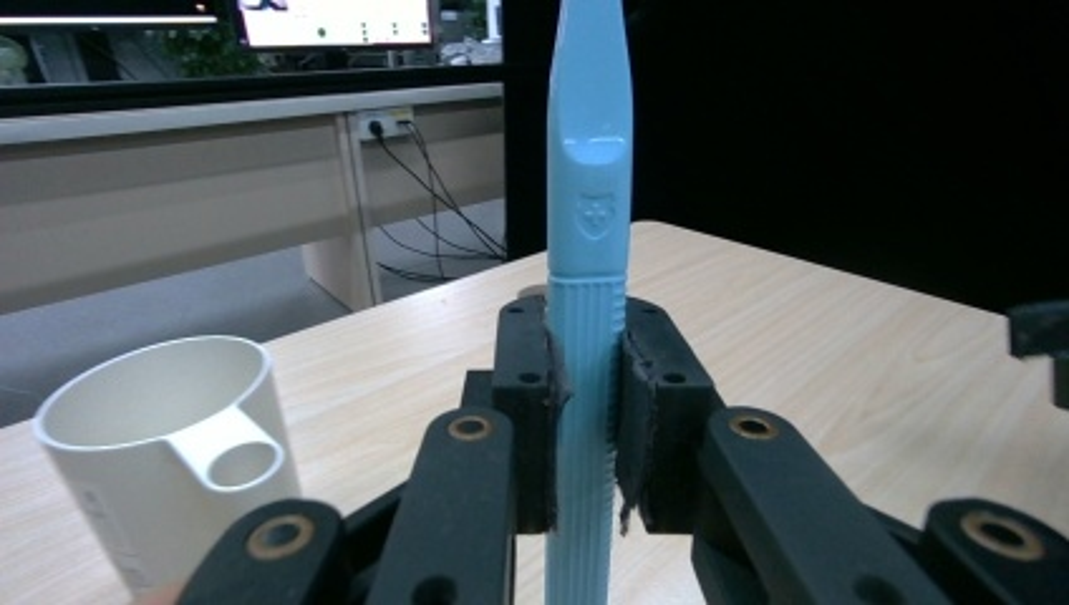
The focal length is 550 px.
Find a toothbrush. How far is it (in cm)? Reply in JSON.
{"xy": [588, 124], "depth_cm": 8.2}
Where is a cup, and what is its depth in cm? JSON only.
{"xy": [142, 482], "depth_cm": 18.0}
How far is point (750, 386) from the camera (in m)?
0.366
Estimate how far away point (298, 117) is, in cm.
146.9
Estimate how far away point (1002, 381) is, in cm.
36.3
